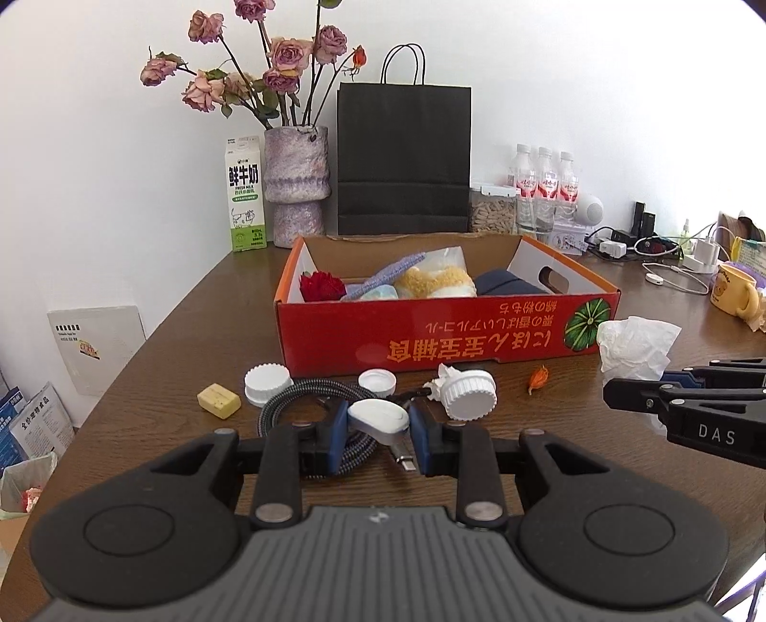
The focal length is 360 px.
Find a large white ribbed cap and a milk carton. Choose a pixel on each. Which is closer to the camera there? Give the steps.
Large white ribbed cap: pixel (468, 397), depth ≈ 23.8 cm
Milk carton: pixel (246, 193), depth ≈ 64.3 cm
Comparison: 23.8 < 64.3
Answer: large white ribbed cap
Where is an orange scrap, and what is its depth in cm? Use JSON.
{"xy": [539, 377], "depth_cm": 28.5}
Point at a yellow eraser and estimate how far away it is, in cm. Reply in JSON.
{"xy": [219, 400], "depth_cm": 25.5}
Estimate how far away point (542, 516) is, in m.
0.054
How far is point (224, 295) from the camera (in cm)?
47.9
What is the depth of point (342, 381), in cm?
29.9
